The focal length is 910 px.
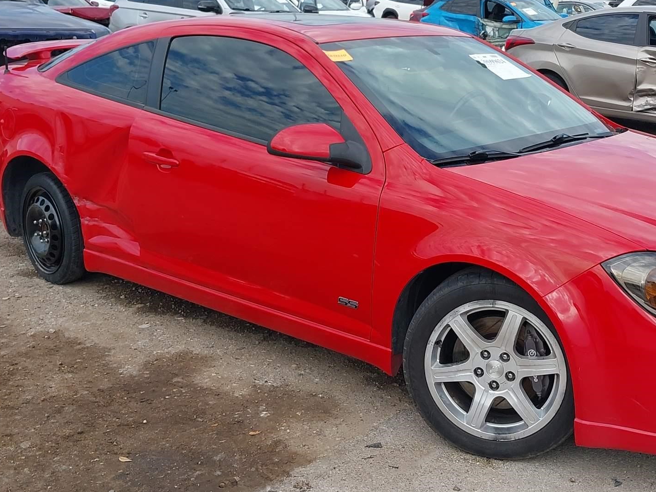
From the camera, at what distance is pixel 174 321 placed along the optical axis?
4.86 metres

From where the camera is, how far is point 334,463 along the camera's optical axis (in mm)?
3445

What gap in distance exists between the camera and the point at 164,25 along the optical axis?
185 inches

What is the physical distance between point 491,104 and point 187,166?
4.66 ft

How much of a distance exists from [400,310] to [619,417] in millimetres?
925

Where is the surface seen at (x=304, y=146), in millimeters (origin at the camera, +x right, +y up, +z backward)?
(-90, 392, -3595)

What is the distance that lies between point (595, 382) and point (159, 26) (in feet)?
9.50

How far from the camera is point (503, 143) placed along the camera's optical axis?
12.5ft

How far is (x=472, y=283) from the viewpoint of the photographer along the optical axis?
326 centimetres

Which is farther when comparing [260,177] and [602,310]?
[260,177]

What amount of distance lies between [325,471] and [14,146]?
287 centimetres

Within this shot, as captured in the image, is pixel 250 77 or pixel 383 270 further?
pixel 250 77

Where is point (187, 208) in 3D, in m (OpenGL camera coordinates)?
(-0.64, 0.18, -4.26)

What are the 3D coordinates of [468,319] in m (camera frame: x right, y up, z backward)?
(0.52, -0.27, -3.33)

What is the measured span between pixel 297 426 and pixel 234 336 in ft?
3.33

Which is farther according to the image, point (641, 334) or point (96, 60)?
point (96, 60)

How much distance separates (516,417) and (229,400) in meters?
1.26

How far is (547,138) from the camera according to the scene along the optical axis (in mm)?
3967

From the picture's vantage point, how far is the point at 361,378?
4161mm

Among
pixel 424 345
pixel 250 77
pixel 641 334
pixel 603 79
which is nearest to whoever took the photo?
pixel 641 334

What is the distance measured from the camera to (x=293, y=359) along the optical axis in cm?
438

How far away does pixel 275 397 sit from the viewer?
4.00 meters

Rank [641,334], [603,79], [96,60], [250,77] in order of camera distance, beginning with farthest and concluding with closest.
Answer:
[603,79], [96,60], [250,77], [641,334]
